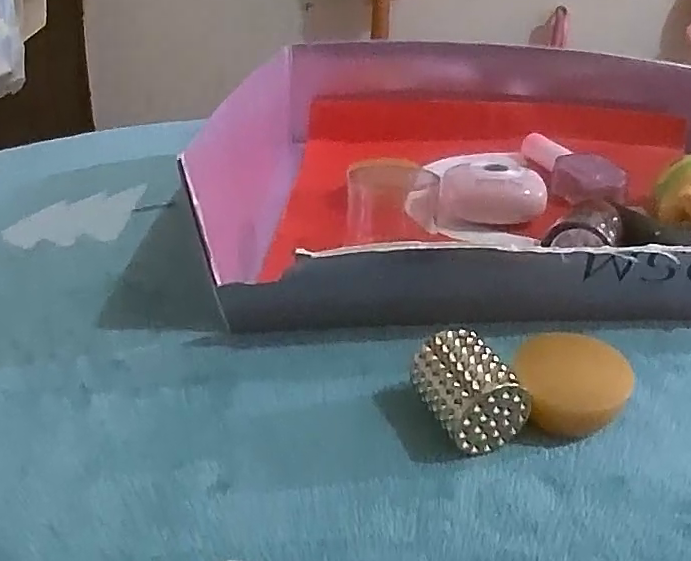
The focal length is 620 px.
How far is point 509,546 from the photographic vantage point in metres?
0.141

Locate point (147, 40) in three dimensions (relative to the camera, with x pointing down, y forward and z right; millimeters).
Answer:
(-559, 1309, -480)

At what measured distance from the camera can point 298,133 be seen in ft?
1.313

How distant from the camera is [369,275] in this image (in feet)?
0.659

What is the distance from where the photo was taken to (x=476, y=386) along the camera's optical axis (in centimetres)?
16.4

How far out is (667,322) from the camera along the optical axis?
21.9 centimetres

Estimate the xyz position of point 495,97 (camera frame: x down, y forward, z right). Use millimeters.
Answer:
(-123, 388, 92)

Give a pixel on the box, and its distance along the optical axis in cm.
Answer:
(564, 282), 20.2 cm

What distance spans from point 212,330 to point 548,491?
13.6cm

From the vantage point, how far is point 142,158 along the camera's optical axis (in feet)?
1.365

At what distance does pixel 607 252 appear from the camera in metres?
0.190

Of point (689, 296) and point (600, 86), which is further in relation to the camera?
point (600, 86)

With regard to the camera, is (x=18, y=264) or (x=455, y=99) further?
(x=455, y=99)

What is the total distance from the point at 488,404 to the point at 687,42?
4.585 feet

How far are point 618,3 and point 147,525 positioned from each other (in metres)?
1.386

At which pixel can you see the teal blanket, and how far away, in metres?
[12, 542], 0.152 metres

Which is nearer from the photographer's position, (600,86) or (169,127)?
(600,86)

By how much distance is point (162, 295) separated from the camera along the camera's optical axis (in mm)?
256

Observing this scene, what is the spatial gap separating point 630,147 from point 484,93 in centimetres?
10.5

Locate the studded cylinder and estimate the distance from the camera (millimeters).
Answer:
[472,390], 163 millimeters

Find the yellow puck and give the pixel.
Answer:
(575, 385)
